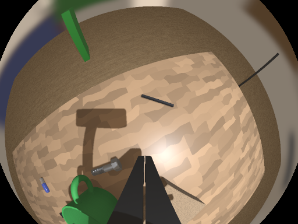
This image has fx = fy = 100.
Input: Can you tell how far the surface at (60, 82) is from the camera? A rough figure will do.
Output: 106cm, roughly.
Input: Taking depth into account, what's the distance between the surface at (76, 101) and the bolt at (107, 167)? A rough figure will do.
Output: It comes to 15cm.
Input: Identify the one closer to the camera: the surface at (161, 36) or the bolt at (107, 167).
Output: Should be the bolt at (107, 167).
